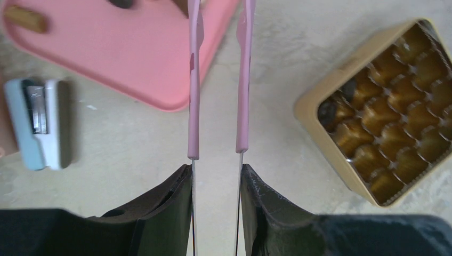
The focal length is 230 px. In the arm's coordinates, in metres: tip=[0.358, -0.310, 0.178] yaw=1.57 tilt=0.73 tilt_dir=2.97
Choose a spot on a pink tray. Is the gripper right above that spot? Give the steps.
Pink tray: pixel (120, 45)
Going straight down, the gripper lands at: (204, 136)
Offset right in the picture ≈ -0.100 m
Offset up in the picture ≈ 0.111 m
Picture right, in the arm's axes = (cos(yaw), sin(yaw)) = (cos(1.57), sin(1.57)) = (0.001, 1.000)
Picture up, in the arm's axes = (-sin(yaw), cos(yaw)) = (-1.000, 0.001)
Move = offset right × picture right + offset up × picture up = -0.100 × (0.001, 1.000) + 0.111 × (-1.000, 0.001) = (-0.111, -0.100) m
New position = tip + move = (0.358, -0.310) + (-0.111, -0.100) = (0.247, -0.410) m
Length of the move = √((-0.111)² + (-0.100)²) = 0.149 m
Lined up (within 0.02 m)? 0.149 ≥ 0.02, so no
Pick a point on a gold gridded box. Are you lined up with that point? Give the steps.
Gold gridded box: pixel (374, 113)
Going straight down, the gripper lands at: (204, 136)
Offset right in the picture ≈ 0.210 m
Offset up in the picture ≈ 0.032 m
Picture right, in the arm's axes = (cos(yaw), sin(yaw)) = (cos(1.57), sin(1.57)) = (0.001, 1.000)
Picture up, in the arm's axes = (-sin(yaw), cos(yaw)) = (-1.000, 0.001)
Move = offset right × picture right + offset up × picture up = 0.210 × (0.001, 1.000) + 0.032 × (-1.000, 0.001) = (-0.032, 0.210) m
New position = tip + move = (0.358, -0.310) + (-0.032, 0.210) = (0.326, -0.100) m
Length of the move = √((-0.032)² + 0.210²) = 0.212 m
Lined up (within 0.02 m)? 0.212 ≥ 0.02, so no
